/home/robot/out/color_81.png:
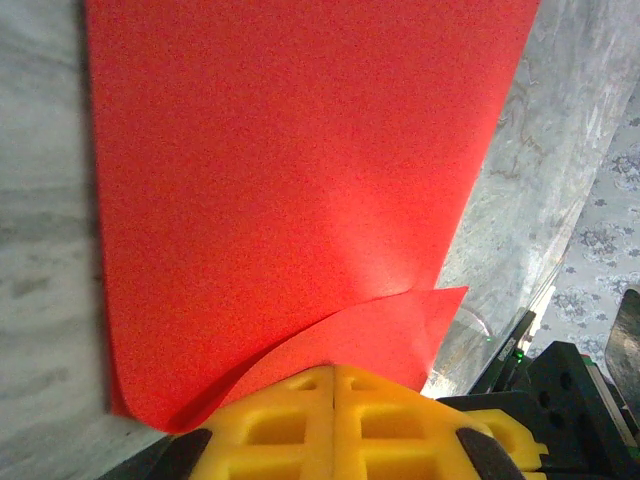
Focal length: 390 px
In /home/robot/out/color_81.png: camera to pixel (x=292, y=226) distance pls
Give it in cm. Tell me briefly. The camera is separated from pixel (x=292, y=226) by 6.6 cm.
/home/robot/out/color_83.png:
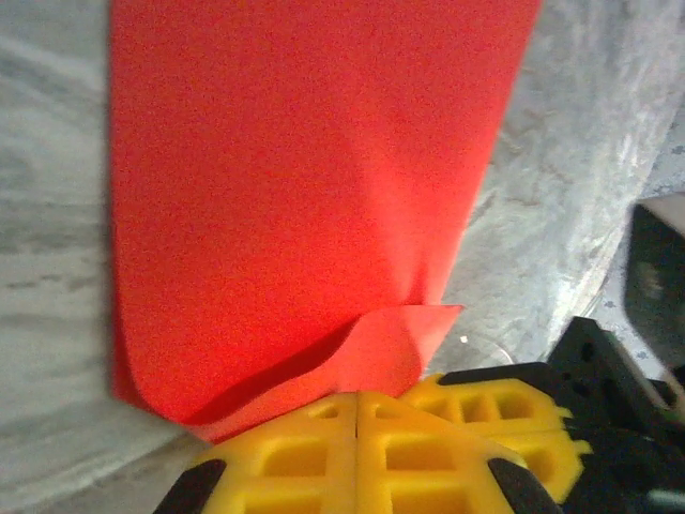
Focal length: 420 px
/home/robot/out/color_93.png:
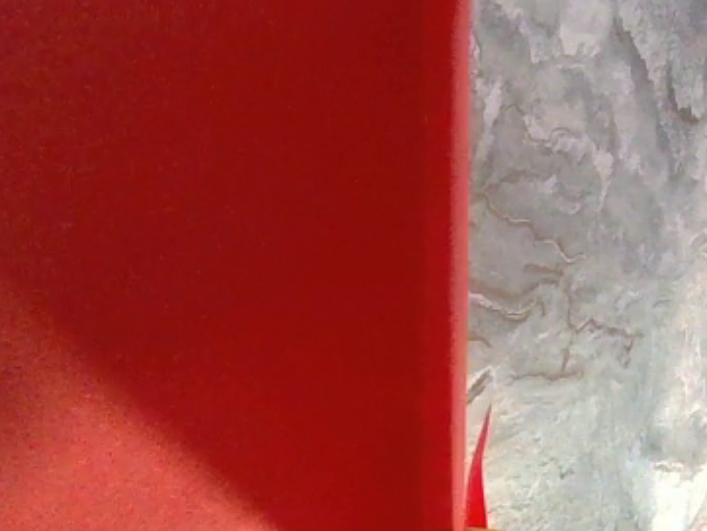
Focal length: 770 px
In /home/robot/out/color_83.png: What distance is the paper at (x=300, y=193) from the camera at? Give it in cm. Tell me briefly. The paper at (x=300, y=193) sits 7.3 cm from the camera.
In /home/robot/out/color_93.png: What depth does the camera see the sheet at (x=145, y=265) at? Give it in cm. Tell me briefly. The estimated depth of the sheet at (x=145, y=265) from the camera is 10.1 cm.
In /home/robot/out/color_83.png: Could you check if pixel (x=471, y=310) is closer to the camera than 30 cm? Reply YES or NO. YES
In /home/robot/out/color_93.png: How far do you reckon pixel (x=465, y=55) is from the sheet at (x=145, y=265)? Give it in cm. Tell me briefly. The 3D distance between pixel (x=465, y=55) and the sheet at (x=145, y=265) comes to 6.8 cm.
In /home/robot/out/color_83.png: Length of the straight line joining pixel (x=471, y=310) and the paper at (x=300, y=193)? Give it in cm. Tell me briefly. Taking depth into account, pixel (x=471, y=310) and the paper at (x=300, y=193) are 12.0 cm apart.
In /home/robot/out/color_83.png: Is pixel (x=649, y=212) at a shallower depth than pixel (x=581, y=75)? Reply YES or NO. YES
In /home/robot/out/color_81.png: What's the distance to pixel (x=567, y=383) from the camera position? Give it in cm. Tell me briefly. The depth of pixel (x=567, y=383) is 15.1 cm.
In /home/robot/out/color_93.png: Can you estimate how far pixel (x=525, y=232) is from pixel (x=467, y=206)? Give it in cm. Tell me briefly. Pixel (x=525, y=232) lies at a distance from pixel (x=467, y=206) of about 3.0 cm.
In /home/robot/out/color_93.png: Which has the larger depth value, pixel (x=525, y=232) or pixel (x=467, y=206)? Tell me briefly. Between pixel (x=467, y=206) and pixel (x=525, y=232), the one that lies farther from the camera is pixel (x=525, y=232).
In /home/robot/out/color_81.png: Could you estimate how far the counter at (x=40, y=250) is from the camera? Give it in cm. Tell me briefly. The counter at (x=40, y=250) sits 3.8 cm from the camera.
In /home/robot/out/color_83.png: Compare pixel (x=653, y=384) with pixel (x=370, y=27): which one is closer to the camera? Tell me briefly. Depth-wise, of pixel (x=653, y=384) and pixel (x=370, y=27), the nearer is pixel (x=370, y=27).
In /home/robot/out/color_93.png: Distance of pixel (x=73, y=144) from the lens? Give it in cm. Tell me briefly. From the lens, pixel (x=73, y=144) is about 9.1 cm away.
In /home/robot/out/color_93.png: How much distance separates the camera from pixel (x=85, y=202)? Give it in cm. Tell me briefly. The camera sees pixel (x=85, y=202) at a depth of 9.4 cm.
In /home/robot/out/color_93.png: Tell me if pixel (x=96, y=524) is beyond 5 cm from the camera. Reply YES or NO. YES
